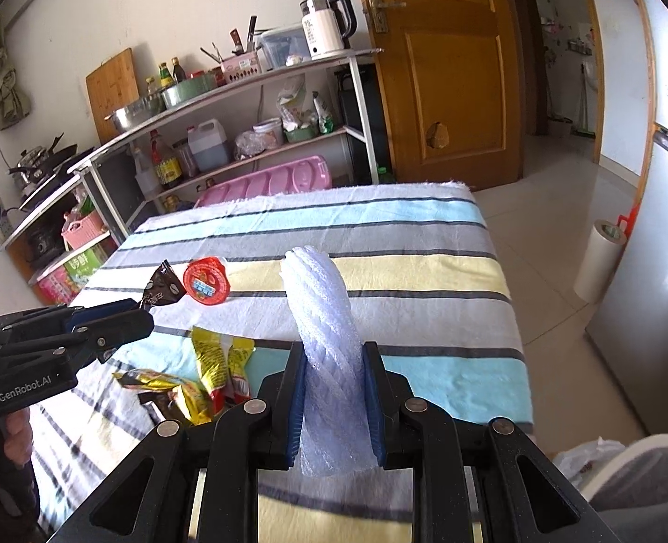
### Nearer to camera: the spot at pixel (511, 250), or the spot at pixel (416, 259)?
Looks like the spot at pixel (416, 259).

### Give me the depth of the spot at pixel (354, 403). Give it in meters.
0.097 metres, roughly.

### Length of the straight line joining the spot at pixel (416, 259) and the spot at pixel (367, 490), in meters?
Estimated: 0.183 metres.

